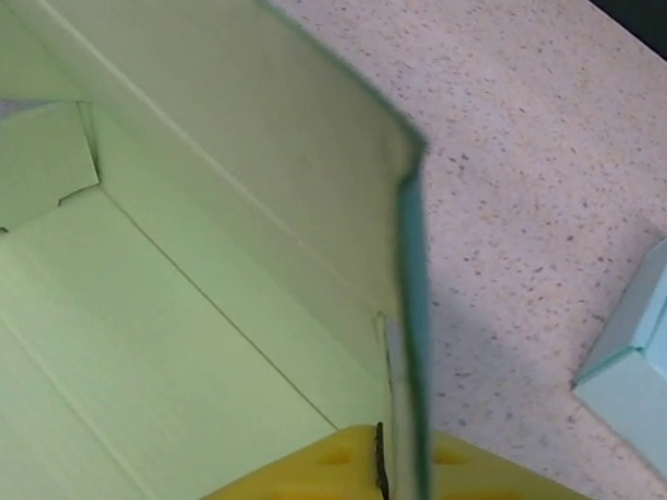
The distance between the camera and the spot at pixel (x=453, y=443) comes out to 82 mm.
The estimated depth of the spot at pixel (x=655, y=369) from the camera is 225 mm.
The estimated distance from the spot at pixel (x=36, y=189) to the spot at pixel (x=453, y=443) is 186 mm.
